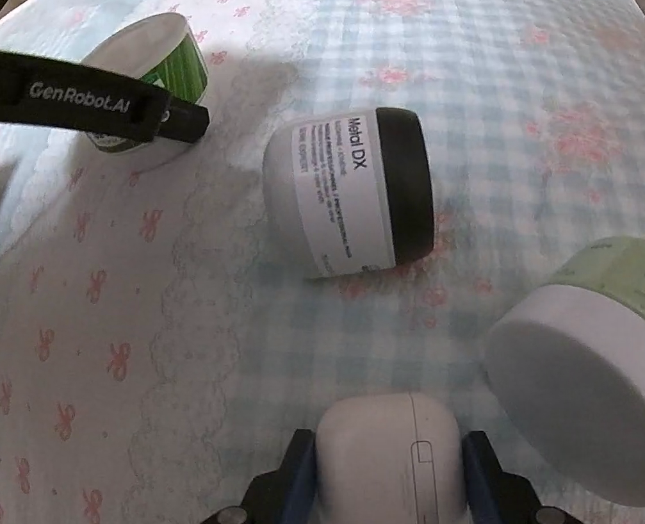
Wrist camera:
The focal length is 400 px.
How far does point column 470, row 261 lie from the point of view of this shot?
13.5cm.
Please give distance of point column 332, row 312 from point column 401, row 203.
4.6cm.
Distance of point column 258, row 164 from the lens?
16.9cm.
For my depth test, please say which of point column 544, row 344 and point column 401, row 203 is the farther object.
Point column 401, row 203.
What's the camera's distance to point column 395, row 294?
13.4cm.
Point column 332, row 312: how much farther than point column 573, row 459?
4.9cm.
